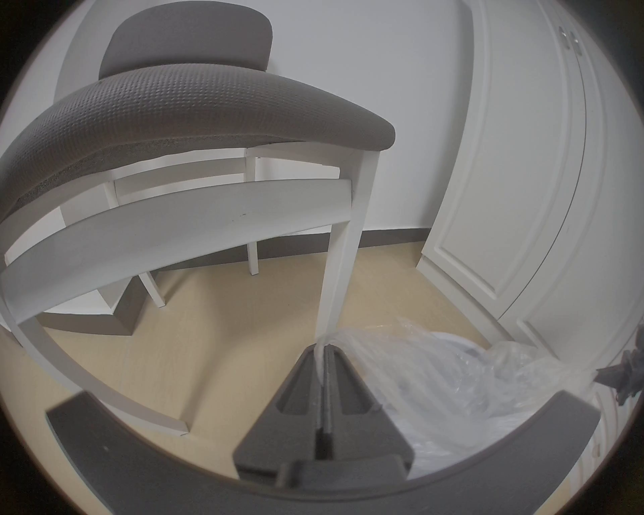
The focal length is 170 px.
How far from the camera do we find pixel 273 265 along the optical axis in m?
0.636

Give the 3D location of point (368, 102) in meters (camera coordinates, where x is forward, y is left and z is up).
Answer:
(0.452, -0.159, 0.534)

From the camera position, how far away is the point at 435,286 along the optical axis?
644 mm

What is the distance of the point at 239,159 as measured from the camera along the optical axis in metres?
0.360

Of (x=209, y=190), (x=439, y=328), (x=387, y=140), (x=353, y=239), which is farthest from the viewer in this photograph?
(x=439, y=328)

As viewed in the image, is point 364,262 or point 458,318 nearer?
point 458,318

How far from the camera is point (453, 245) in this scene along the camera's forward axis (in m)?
0.538

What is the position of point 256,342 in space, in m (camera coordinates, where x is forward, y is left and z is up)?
(0.383, 0.160, -0.203)

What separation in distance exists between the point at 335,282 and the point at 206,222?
0.161 meters

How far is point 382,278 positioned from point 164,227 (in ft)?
2.207

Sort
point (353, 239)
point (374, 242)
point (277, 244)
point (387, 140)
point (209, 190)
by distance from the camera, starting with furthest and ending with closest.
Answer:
point (374, 242), point (277, 244), point (353, 239), point (387, 140), point (209, 190)

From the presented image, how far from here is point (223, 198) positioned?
0.084m

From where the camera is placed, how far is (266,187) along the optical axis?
0.328 ft

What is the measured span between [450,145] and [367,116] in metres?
0.966

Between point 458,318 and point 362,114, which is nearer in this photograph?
point 362,114

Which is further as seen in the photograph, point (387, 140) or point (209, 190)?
point (387, 140)

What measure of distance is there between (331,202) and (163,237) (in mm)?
121

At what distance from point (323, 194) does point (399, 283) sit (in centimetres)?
60.7

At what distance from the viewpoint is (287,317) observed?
46.0cm

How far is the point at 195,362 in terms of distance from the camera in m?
0.307

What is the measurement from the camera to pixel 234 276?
0.561 m

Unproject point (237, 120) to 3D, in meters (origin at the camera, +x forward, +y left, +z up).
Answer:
(0.056, 0.035, 0.058)

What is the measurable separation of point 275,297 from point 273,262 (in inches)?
7.24
